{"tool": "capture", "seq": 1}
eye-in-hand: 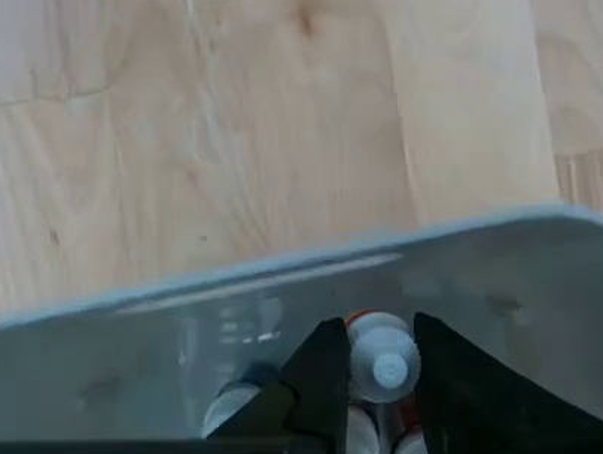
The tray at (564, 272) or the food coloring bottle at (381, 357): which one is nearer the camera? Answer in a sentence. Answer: The food coloring bottle is closest.
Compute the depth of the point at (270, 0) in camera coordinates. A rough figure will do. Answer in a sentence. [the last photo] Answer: I'd say 15cm.
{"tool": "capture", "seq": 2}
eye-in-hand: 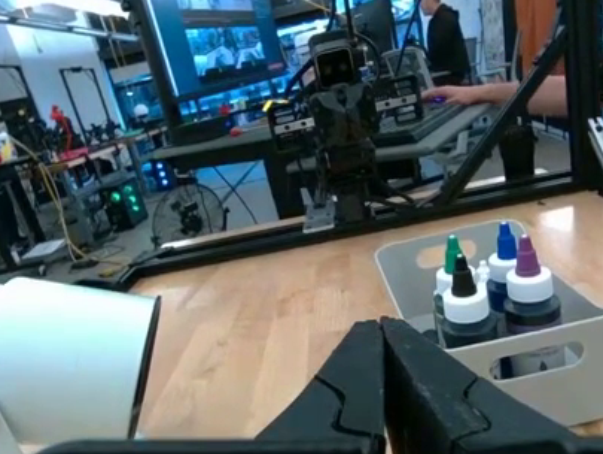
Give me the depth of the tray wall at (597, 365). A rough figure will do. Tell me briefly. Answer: 28cm.
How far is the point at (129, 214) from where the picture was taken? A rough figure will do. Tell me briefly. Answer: 475cm.
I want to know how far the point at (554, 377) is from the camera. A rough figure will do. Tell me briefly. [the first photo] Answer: Around 13cm.
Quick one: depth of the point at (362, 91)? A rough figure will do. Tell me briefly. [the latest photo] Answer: 55cm.
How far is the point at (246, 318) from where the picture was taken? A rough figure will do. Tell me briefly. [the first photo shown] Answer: Estimated at 14cm.
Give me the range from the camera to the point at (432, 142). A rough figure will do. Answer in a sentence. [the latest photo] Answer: It's 100cm away.
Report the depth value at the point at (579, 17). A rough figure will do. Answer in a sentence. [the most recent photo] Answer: The camera is 64cm from the point at (579, 17).
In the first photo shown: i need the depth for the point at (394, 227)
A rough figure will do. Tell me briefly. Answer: Somewhere near 14cm.
